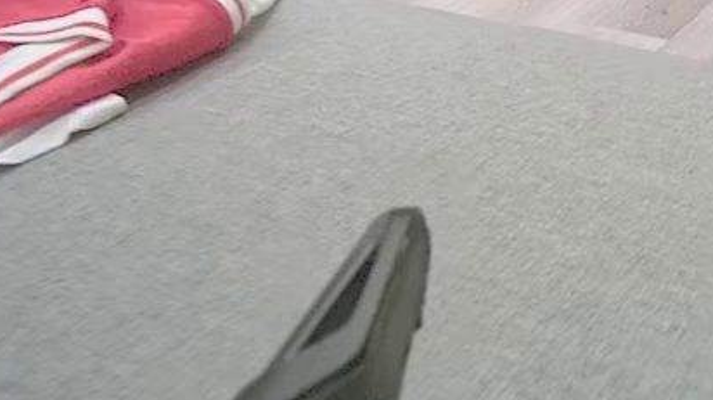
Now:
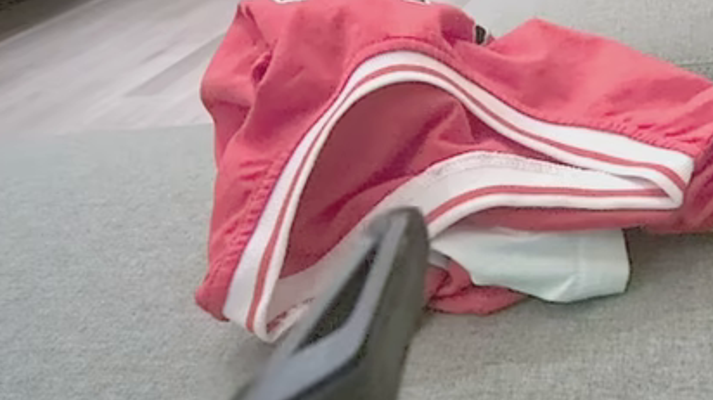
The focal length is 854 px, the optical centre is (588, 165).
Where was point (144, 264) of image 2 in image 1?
hidden
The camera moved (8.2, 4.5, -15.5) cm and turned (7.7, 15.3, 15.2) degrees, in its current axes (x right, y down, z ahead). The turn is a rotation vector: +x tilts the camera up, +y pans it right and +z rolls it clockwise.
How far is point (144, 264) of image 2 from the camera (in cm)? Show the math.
In image 1: hidden, so can't triangulate
Depth ≈ 36.9 cm
